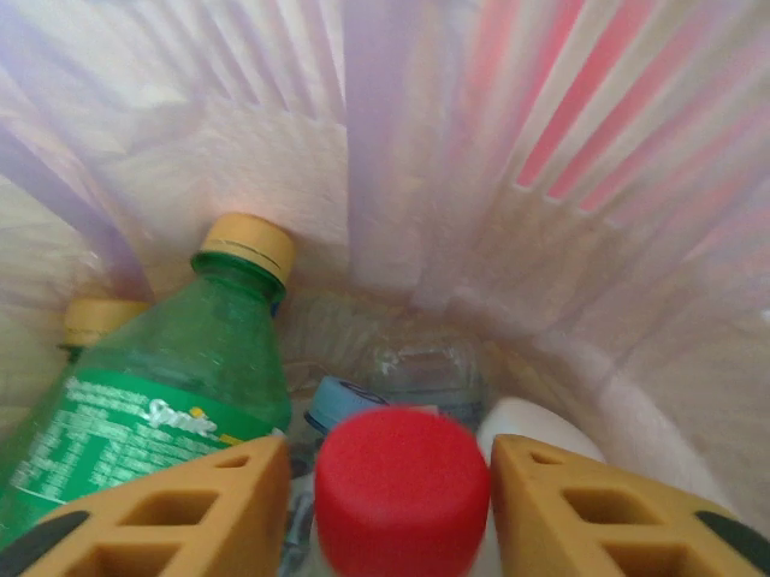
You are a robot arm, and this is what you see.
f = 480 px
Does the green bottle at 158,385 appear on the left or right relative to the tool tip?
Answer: Left, I think.
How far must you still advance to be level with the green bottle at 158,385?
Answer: Estimated 2.2 cm.
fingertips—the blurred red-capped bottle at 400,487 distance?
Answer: About 1.9 cm.
